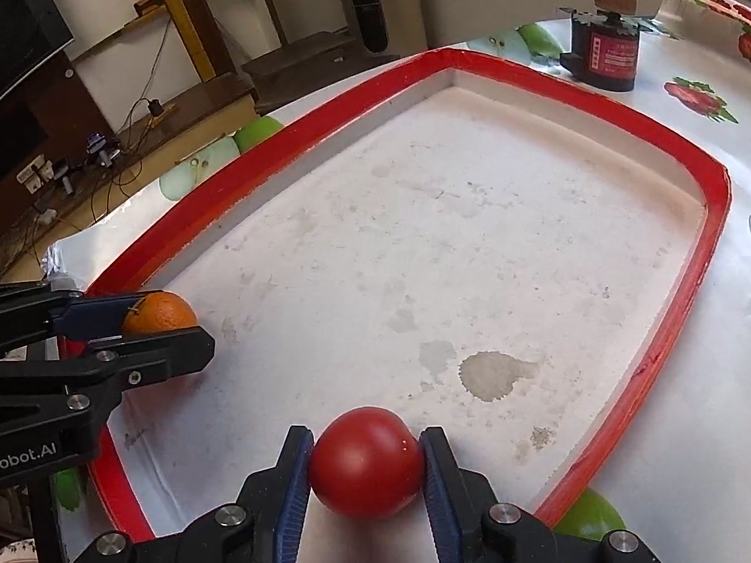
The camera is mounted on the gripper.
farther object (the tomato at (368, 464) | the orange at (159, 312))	the orange
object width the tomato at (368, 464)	0.031 m
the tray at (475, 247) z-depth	0.169 m
